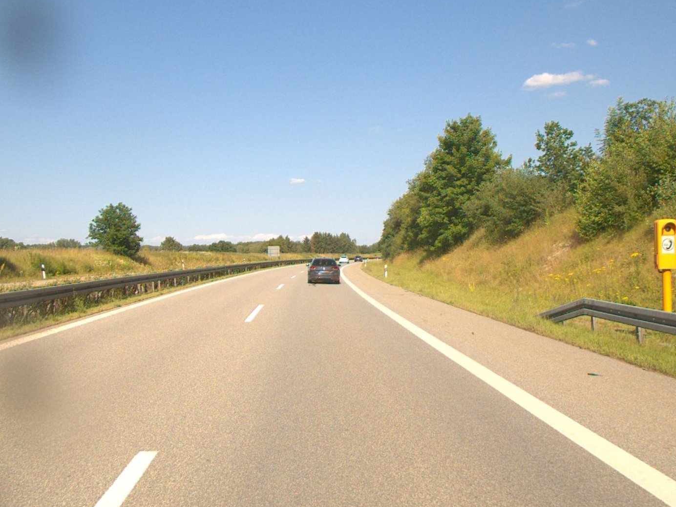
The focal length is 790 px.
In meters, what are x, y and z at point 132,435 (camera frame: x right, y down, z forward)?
(-1.73, 1.47, 6.60)

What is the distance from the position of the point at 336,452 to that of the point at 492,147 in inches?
2364

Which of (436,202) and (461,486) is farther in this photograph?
(436,202)

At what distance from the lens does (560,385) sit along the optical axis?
31.6 ft

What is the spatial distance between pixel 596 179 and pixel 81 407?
2861 centimetres

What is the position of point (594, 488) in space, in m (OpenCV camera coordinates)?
(1.80, 1.58, 5.61)

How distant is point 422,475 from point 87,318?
14.6m

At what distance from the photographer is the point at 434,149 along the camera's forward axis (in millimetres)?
65044

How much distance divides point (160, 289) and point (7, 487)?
86.2 feet

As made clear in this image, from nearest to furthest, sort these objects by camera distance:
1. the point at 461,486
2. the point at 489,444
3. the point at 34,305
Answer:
the point at 461,486 → the point at 489,444 → the point at 34,305

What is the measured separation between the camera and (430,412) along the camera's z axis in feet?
25.7

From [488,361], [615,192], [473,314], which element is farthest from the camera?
[615,192]

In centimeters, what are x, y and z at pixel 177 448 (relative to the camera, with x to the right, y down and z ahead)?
(-129, 149, 629)

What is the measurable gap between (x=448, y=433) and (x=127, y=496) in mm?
3020

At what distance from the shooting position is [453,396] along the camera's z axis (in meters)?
8.79

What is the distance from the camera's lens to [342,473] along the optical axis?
226 inches

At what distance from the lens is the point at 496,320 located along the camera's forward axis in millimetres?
19210

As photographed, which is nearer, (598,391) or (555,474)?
(555,474)

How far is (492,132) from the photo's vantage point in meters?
66.0

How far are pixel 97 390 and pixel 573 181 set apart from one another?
3608 centimetres

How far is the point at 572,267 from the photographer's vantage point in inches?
1183

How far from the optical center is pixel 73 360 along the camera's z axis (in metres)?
11.3

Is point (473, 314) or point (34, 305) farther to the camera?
point (473, 314)
